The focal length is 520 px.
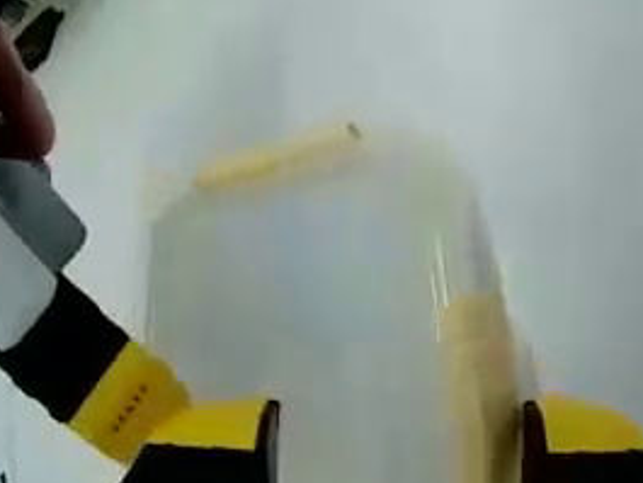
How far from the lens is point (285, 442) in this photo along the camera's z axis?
21.2 centimetres

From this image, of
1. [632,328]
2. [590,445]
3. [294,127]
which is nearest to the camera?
[590,445]

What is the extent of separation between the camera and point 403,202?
0.22 m

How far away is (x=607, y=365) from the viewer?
15.7 centimetres

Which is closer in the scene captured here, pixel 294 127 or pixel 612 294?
pixel 612 294

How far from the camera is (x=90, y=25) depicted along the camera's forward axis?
441mm

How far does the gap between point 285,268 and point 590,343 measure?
0.446 feet

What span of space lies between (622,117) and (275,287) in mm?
169

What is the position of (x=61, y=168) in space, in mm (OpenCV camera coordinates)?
(-210, -50, 372)

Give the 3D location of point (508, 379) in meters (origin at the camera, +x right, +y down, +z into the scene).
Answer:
(0.066, 0.052, 0.174)

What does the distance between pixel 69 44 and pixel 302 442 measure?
1.460 feet

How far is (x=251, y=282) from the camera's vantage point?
244 millimetres

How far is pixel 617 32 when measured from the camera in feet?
0.61

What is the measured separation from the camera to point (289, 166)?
254 millimetres

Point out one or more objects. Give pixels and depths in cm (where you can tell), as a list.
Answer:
- clear container (326, 367)
- white table (605, 49): 18.8 cm

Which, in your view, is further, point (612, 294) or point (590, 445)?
point (612, 294)

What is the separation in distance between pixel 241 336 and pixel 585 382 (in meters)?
0.15

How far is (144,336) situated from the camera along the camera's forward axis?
0.888 feet
